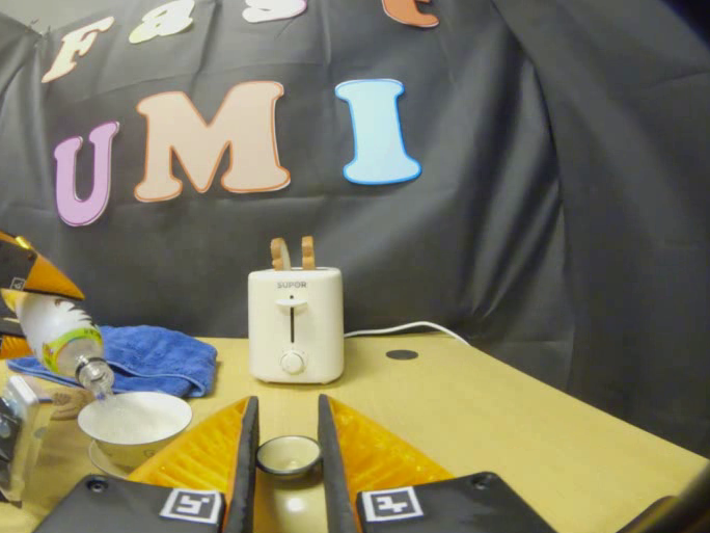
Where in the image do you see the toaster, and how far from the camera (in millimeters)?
[295,325], 446 millimeters

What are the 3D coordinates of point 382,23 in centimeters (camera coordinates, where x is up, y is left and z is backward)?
(82.1, -13.1, -75.1)

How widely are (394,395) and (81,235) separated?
2.977ft

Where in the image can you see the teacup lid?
(289, 464)

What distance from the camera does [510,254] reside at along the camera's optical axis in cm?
79.3

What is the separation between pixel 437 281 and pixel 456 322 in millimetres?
132

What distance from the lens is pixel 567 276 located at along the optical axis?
0.79m

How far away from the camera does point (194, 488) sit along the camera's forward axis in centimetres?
6.0

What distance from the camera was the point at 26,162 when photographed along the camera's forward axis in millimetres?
639

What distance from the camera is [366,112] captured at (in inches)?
29.96

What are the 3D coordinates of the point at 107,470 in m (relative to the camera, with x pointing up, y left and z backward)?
(-0.186, 0.182, -0.158)

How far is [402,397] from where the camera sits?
16.19 inches

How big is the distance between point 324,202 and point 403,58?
53.4 cm

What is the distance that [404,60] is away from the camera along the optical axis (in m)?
0.76

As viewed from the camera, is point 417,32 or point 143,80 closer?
point 143,80

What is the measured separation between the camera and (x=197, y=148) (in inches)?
27.70

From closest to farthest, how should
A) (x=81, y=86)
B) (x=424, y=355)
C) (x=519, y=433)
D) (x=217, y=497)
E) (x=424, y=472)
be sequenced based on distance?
(x=217, y=497), (x=424, y=472), (x=519, y=433), (x=424, y=355), (x=81, y=86)

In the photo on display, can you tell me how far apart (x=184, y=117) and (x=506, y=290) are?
964 mm

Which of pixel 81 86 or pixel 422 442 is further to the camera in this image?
pixel 81 86
